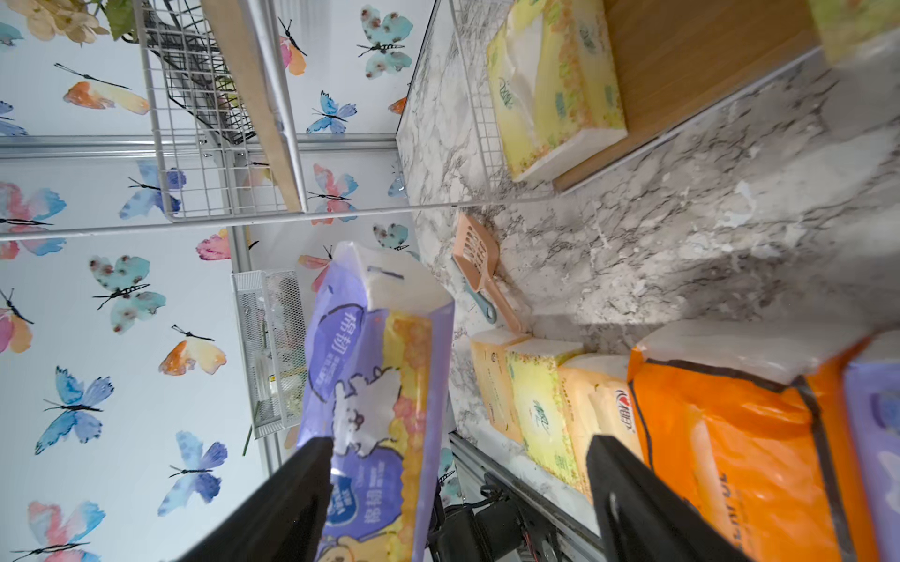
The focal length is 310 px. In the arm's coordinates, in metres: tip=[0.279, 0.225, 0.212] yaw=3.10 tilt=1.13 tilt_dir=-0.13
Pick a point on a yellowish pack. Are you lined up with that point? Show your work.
Yellowish pack: pixel (551, 69)
Going straight down, the gripper lands at: (737, 338)
Offset right in the image ~ -0.144 m
Offset up in the image ~ 0.129 m
Image right, in the arm's axes = (cos(yaw), sin(yaw)) = (cos(3.10), sin(3.10)) = (-0.999, 0.042)
Image up, in the arm's axes = (-sin(yaw), cos(yaw)) = (-0.042, -0.999)
Move = offset right * image right + offset up * image up = -0.144 * (-0.999, 0.042) + 0.129 * (-0.042, -0.999) = (0.138, -0.135) m
New position = tip + move = (0.279, 0.225) + (0.138, -0.135) = (0.417, 0.090) m
Distance to move = sqrt(0.138**2 + (-0.135)**2) = 0.193 m
Lined up (within 0.02 m)? 0.193 >= 0.02, so no
